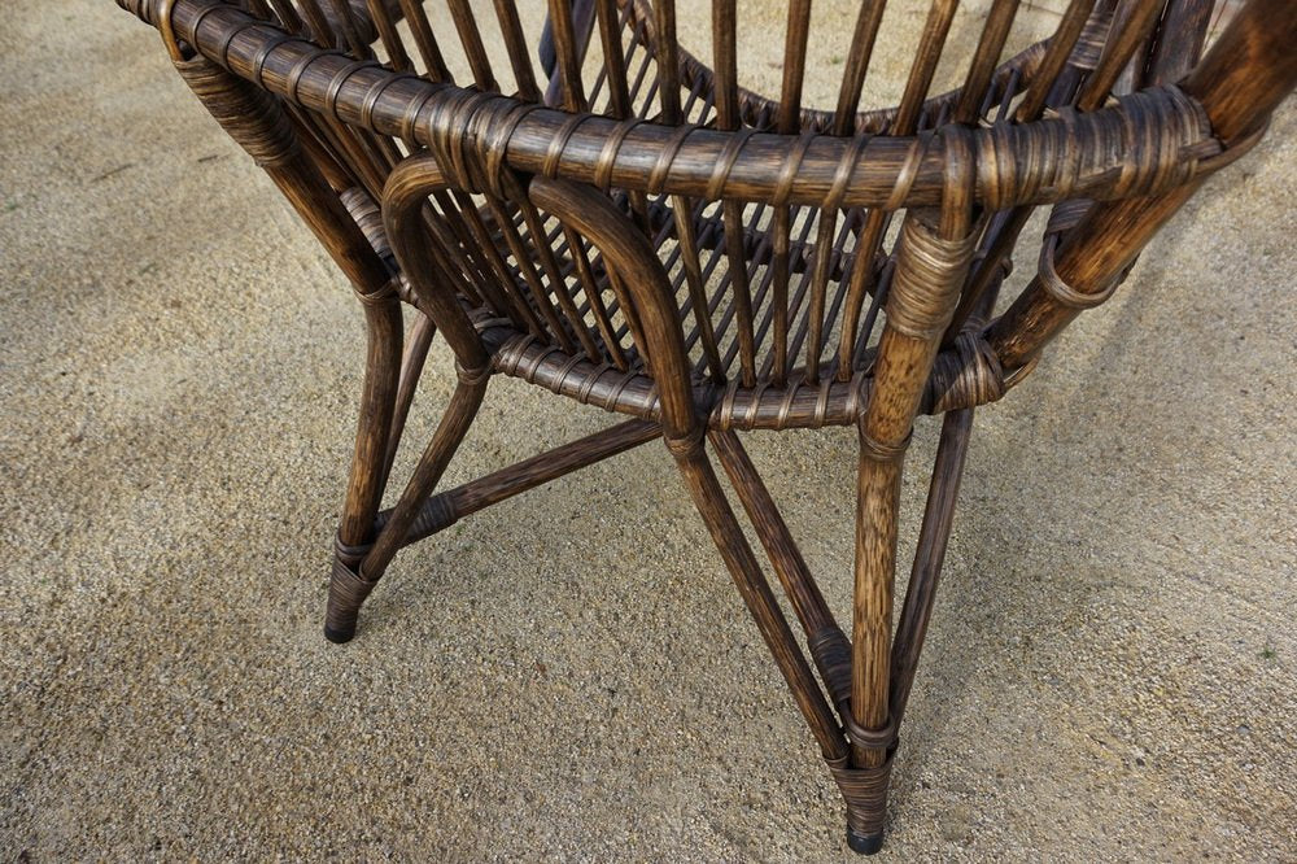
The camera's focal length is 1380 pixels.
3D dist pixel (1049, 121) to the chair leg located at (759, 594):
50 centimeters
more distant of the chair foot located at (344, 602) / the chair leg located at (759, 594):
the chair foot
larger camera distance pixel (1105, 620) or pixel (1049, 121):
pixel (1105, 620)
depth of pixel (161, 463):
161 centimeters
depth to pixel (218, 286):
185 centimeters
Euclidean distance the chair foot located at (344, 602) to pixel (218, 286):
66 centimeters
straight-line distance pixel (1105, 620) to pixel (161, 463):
106 centimeters
